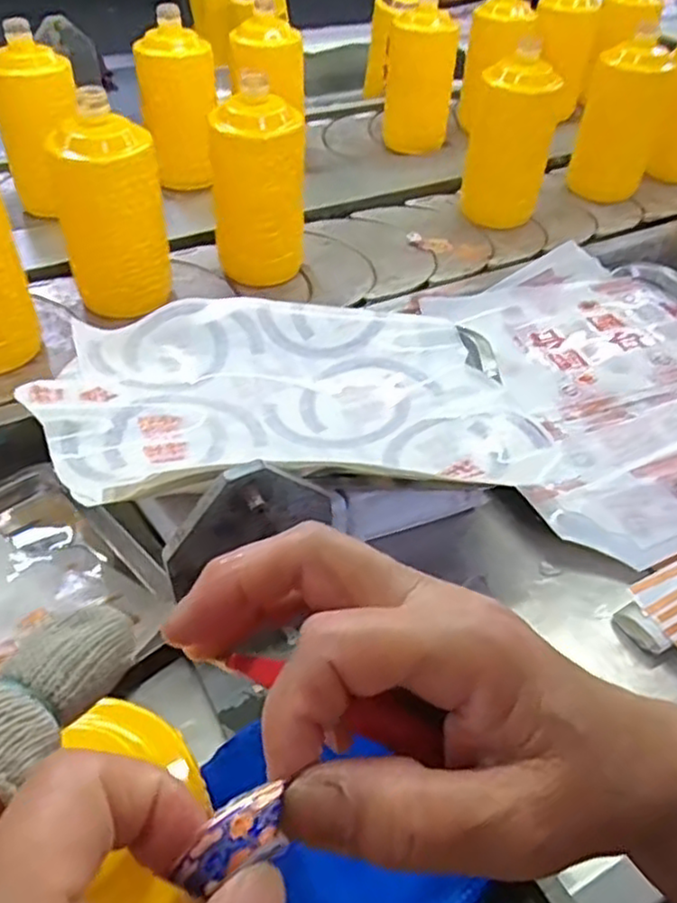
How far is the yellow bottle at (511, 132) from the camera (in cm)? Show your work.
Edges: (532, 35), (492, 229)
True size ~ 23.3 cm
Size in pixels = sqrt((532 - 492)**2 + (229 - 35)**2) = 198 px
Focal length ~ 710 px
Distance from the camera = focal length * true size / size in pixels = 710 * 23.3 / 198 = 83.6 cm
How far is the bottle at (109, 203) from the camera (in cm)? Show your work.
Edges: (92, 86), (126, 320)
True size ~ 21.4 cm
Size in pixels = sqrt((126 - 92)**2 + (320 - 86)**2) = 236 px
Distance from the camera = focal length * true size / size in pixels = 710 * 21.4 / 236 = 64.4 cm
